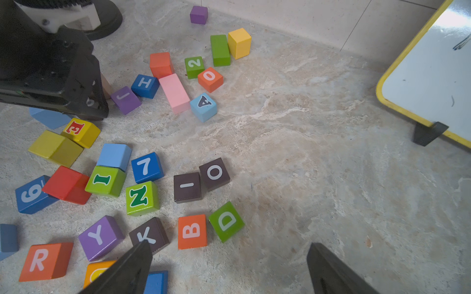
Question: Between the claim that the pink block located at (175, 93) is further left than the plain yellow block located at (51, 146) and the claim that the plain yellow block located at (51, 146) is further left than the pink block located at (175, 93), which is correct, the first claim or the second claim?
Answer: the second claim

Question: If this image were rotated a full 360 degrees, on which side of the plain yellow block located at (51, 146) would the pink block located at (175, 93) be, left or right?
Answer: right

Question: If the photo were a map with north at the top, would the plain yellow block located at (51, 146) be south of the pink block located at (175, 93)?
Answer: yes

